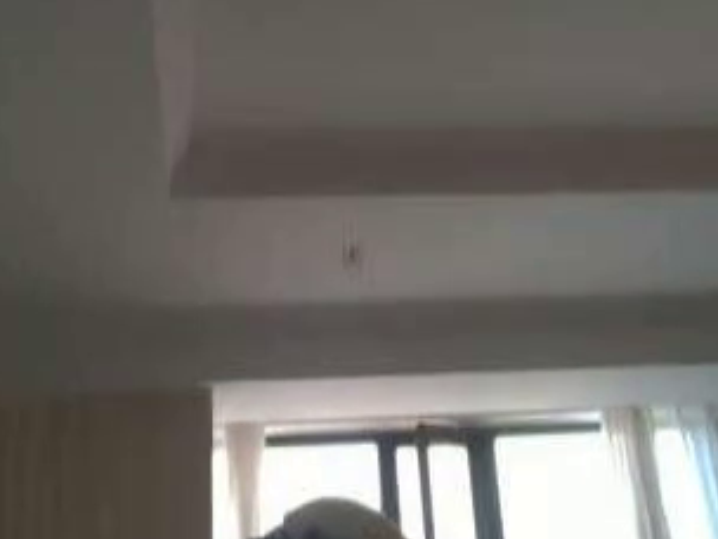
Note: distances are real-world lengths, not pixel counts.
The straight-line distance between the spot at pixel [159, 317] and the spot at pixel [76, 239] is 73 centimetres.
In this photo, of the spot at pixel [50, 265] and the spot at pixel [506, 263], the more distant one is the spot at pixel [506, 263].
Between the spot at pixel [109, 317] and the spot at pixel [563, 388], the lens is nearest to the spot at pixel [109, 317].
Of the spot at pixel [76, 239] and the spot at pixel [159, 317], the shallower in depth is the spot at pixel [76, 239].
